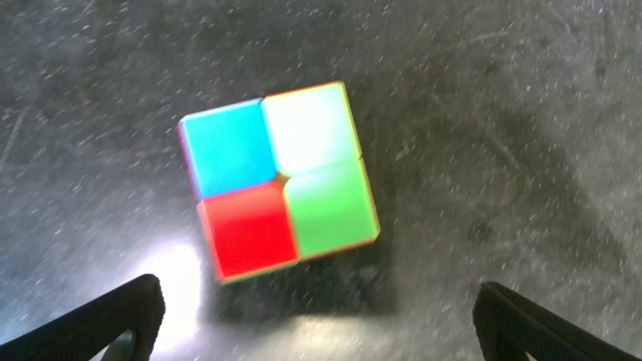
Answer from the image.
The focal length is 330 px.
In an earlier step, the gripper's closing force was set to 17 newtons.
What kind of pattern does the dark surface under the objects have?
It has a speckled, stone-like pattern with pale flecks.

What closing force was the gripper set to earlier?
The gripper's closing force was set to 17 newtons.

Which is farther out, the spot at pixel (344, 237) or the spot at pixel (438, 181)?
spot at pixel (438, 181)

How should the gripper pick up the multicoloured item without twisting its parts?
Line the fingers up with two opposite sides and squeeze gently and evenly.

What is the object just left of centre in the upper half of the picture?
It is a two-by-two puzzle cube with blue, white, red and green squares showing.

